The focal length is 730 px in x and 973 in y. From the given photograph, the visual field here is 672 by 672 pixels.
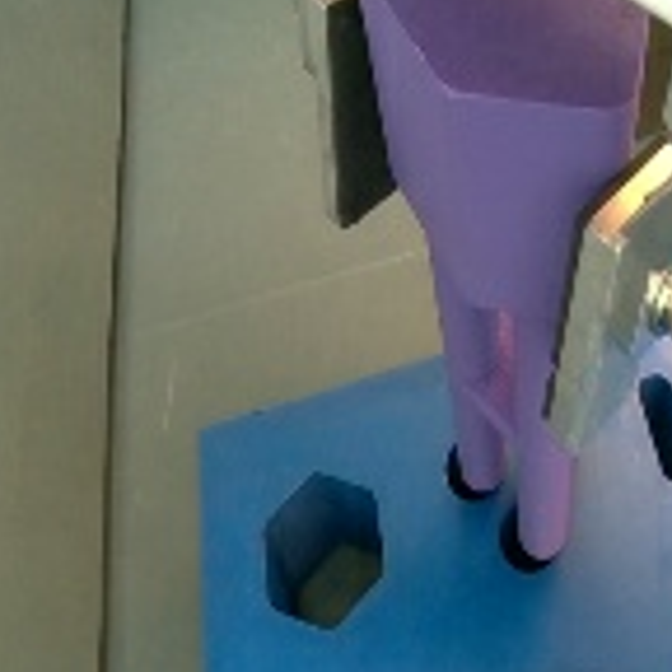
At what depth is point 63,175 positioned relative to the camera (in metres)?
0.382

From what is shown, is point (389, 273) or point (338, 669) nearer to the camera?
point (338, 669)

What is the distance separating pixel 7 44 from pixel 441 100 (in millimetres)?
333

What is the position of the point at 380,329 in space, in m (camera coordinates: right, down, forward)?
(0.021, -0.002, 0.339)

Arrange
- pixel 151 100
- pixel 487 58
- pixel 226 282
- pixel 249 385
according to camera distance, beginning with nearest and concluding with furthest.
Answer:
pixel 487 58
pixel 249 385
pixel 226 282
pixel 151 100

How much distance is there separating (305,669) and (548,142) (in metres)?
0.155

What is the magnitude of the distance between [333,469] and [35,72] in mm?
246

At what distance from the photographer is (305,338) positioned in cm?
34.5

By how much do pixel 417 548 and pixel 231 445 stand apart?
0.075 metres

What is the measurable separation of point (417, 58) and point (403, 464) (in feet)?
0.464

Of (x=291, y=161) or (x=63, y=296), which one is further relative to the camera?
(x=291, y=161)

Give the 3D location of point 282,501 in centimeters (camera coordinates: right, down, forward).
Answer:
(-1.8, 4.3, 25.5)

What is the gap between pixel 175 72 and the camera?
1.462 feet

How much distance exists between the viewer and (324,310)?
351 mm

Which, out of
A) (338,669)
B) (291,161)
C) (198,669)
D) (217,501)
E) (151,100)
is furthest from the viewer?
(151,100)

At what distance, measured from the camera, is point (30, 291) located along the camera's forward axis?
34.1 cm

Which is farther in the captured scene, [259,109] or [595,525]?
[259,109]

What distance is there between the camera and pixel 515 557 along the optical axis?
0.244 meters

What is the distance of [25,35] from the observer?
404 mm

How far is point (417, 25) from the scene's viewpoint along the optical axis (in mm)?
129

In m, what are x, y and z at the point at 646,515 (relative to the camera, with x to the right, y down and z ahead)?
(0.101, 0.044, 0.225)

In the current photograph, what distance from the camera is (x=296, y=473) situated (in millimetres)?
258
